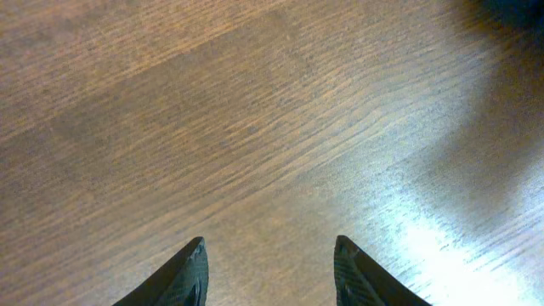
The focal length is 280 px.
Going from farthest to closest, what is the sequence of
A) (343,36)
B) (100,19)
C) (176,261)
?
(343,36) → (100,19) → (176,261)

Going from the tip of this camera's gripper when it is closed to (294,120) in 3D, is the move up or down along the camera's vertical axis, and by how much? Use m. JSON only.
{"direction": "up", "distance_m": 0.056}

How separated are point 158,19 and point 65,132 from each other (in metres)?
0.09

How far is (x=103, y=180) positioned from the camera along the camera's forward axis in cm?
16.9

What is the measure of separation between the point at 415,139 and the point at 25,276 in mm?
276

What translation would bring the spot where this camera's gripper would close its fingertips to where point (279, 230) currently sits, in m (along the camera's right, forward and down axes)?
(0.006, 0.102, 0.021)

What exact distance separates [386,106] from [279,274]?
0.476 ft

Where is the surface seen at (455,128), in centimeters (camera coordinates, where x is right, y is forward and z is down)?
(14.2, 21.3, -1.9)

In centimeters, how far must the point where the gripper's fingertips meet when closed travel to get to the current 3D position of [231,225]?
9.9

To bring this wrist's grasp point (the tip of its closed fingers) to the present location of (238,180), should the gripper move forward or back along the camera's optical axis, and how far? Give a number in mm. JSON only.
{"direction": "forward", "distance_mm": 90}

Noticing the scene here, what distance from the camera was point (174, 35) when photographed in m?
0.16

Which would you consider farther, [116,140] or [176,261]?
[116,140]

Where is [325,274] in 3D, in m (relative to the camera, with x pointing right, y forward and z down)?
(0.041, 0.210, 0.092)

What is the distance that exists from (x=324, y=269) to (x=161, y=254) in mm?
118

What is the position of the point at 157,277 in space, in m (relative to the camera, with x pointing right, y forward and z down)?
(-0.028, 0.066, 0.030)

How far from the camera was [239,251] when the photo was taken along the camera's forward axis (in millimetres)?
193

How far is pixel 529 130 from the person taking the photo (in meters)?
0.23

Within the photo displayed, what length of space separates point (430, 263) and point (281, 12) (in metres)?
0.23

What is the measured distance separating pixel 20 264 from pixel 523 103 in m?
0.38

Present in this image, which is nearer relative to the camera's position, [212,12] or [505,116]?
[212,12]

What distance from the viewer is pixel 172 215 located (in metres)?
0.18

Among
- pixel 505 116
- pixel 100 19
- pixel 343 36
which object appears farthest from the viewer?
pixel 505 116

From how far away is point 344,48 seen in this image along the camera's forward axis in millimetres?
185

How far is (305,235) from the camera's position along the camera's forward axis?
0.661 feet

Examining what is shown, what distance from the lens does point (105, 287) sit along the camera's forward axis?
7.05 inches

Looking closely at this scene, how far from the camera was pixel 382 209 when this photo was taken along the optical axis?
0.692ft

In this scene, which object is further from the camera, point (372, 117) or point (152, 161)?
point (372, 117)
